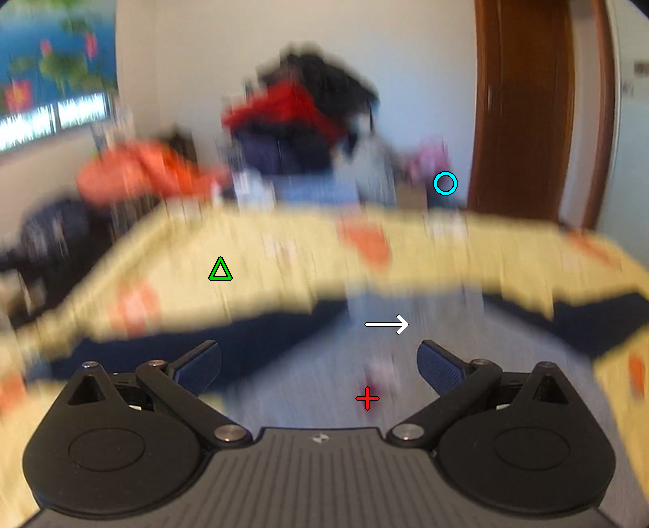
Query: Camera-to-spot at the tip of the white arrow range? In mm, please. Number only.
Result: 368
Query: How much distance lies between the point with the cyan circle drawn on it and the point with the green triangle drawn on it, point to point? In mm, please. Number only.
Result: 2118
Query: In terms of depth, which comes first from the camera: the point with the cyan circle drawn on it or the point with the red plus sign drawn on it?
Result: point with the red plus sign drawn on it
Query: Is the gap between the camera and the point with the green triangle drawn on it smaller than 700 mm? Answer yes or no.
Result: yes
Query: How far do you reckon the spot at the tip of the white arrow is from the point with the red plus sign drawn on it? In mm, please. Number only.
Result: 123
